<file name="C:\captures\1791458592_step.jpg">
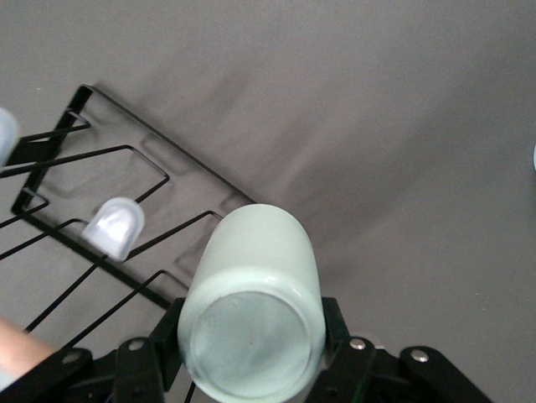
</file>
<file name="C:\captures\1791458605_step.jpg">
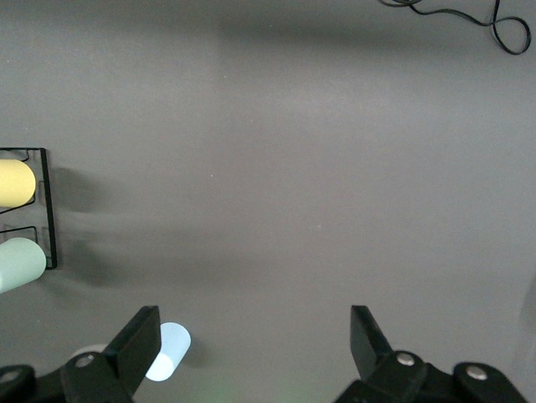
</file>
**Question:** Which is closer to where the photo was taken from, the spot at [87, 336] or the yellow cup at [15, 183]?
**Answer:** yellow cup at [15, 183]

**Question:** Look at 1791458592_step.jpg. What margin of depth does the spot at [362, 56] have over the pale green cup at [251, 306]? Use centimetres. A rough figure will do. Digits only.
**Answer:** 15

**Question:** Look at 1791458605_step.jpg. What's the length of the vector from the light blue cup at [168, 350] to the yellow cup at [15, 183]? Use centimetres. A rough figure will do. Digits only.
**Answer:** 36

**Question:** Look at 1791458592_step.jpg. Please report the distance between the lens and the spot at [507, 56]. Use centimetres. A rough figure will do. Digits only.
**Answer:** 27

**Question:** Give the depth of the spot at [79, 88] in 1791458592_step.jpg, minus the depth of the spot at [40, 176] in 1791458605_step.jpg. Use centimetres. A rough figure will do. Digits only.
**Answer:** -32

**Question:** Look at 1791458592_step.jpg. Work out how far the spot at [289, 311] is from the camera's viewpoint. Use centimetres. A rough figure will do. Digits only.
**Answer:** 12

